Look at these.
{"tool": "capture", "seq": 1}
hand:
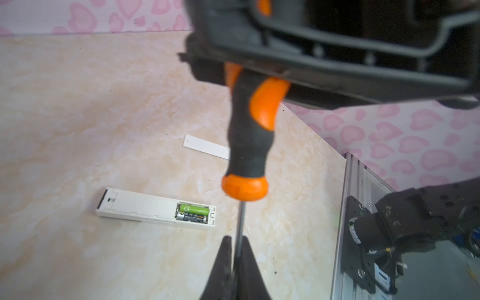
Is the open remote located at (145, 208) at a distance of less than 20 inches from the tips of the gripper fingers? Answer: yes
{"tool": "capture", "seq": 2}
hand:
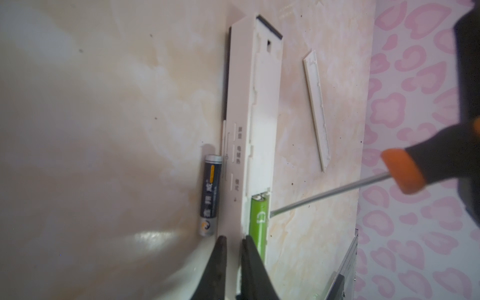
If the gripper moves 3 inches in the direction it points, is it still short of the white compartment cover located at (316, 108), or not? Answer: yes
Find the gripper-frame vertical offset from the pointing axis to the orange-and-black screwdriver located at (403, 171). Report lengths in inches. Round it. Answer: up by 2 inches
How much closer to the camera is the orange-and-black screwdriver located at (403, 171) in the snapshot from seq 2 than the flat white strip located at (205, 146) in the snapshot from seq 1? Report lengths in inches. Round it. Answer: 11 inches
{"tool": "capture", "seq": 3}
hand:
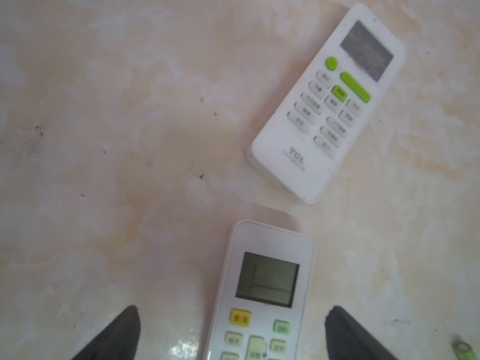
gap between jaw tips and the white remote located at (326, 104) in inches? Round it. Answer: 5 inches
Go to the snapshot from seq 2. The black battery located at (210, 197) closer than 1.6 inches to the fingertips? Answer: yes
